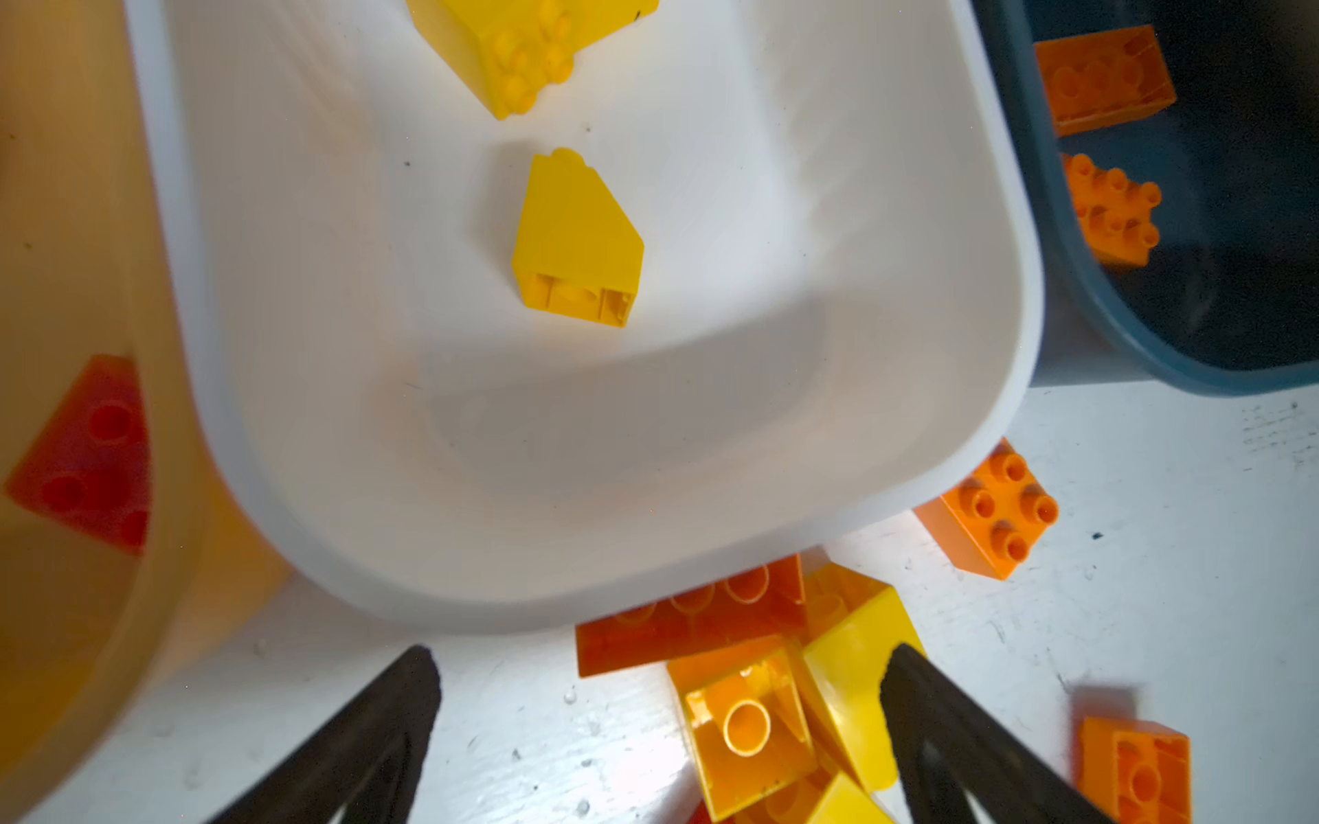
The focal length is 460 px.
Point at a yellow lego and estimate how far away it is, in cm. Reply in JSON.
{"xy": [579, 250], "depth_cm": 11.7}
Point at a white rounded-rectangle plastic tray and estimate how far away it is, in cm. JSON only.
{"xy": [501, 467], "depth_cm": 13.7}
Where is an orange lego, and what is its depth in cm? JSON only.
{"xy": [986, 522], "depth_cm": 14.4}
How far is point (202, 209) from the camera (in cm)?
7.4
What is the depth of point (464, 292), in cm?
14.1
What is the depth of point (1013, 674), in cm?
16.3
